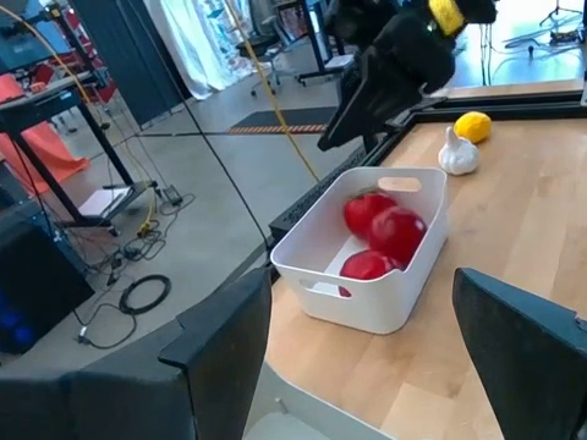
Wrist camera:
Q: Which sits in front relative to the camera, the spot at pixel (213, 70) or the spot at pixel (100, 181)?
A: spot at pixel (100, 181)
Q: Determine whether the spot at pixel (89, 322) is located at a distance greater than 4.9 ft from the camera.
A: Yes.
Q: Determine whether the spot at pixel (554, 334) or the spot at pixel (302, 93) is closer to the camera.
A: spot at pixel (554, 334)
